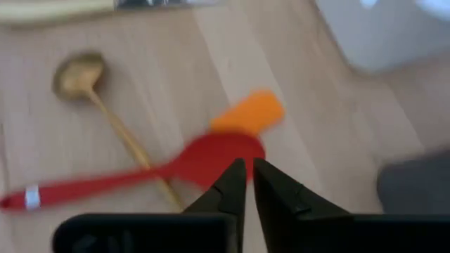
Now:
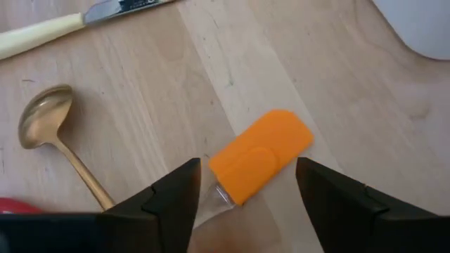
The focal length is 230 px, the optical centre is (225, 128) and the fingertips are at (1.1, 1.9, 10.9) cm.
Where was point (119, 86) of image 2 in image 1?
[141, 61]
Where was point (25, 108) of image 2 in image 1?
[59, 65]
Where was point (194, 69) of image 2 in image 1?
[202, 56]
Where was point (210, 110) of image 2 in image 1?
[213, 85]
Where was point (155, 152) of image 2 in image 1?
[167, 111]
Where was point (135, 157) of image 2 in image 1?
[151, 114]
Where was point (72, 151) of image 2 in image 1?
[103, 104]
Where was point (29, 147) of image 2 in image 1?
[65, 97]
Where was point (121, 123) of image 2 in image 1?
[141, 88]
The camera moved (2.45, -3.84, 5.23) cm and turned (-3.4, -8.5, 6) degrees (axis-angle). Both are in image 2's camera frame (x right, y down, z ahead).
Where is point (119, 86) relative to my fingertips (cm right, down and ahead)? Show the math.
Match in image 1: (141, 61)
Lens distortion: small
With the camera's turn undone = (141, 61) rotated by (3.4, 8.5, -6) degrees = (170, 56)
Parallax in x = 170 - 119 = 51 px
Pixels from centre = 170 - 225 = -55 px
Depth = (focal length × move right - pixels from centre × move ahead) / parallax = (230 × 2.45 - (-55) × 5.23) / 51 = (563.5 - (-287.65)) / 51 = 851.15 / 51 = 16.7 cm
Right of the camera = (x - centre x) × depth / focal length = (119 - 225) × 16.7 / 230 = -7.7 cm
Down from the camera = (y - centre y) × depth / focal length = (86 - 128) × 16.7 / 230 = -3.0 cm
From the fingertips = (right, down, depth) - fingertips = (-7.7, -3.0, 16.7) - (1.1, 1.9, 10.9) = (-8.8, -4.9, 5.8) cm
Is that point where the fingertips would close? no
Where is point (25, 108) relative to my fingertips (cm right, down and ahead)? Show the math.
Match in image 1: (59, 65)
Lens distortion: small
With the camera's turn undone = (59, 65) rotated by (3.4, 8.5, -6) degrees = (98, 71)
Parallax in x = 98 - 25 = 73 px
Pixels from centre = 98 - 225 = -127 px
Depth = (focal length × move right - pixels from centre × move ahead) / parallax = (230 × 2.45 - (-127) × 5.23) / 73 = (563.5 - (-664.21)) / 73 = 1227.71 / 73 = 16.8 cm
Right of the camera ≈ -14.8 cm
Down from the camera ≈ -1.5 cm
From the fingertips = (right, down, depth) - fingertips = (-14.8, -1.5, 16.8) - (1.1, 1.9, 10.9) = (-15.9, -3.4, 5.9) cm
Is that point where the fingertips would close? no
